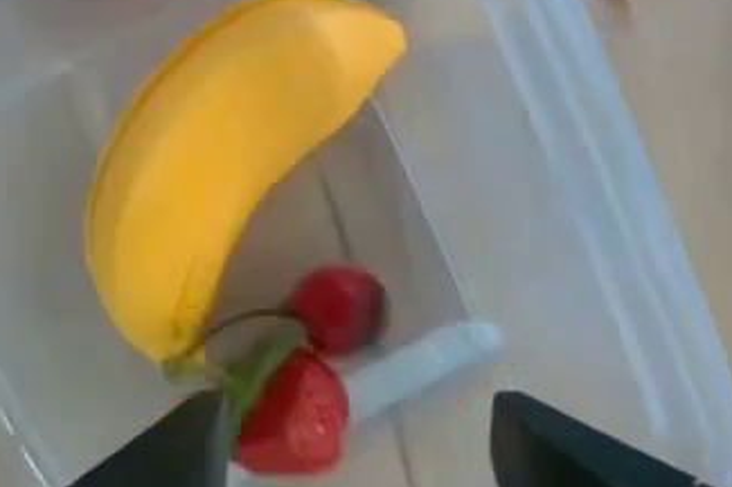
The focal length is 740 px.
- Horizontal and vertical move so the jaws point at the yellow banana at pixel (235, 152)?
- left: 2.6 cm / up: 3.0 cm
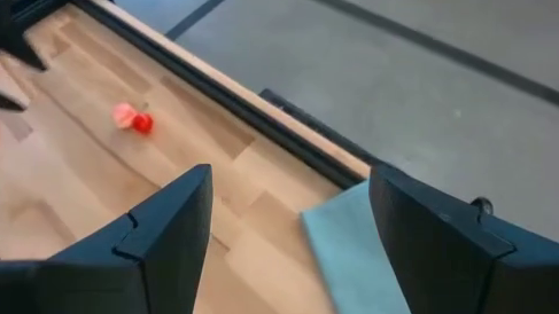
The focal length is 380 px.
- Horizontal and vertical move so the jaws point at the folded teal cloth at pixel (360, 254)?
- right: 8.1 cm / down: 19.7 cm
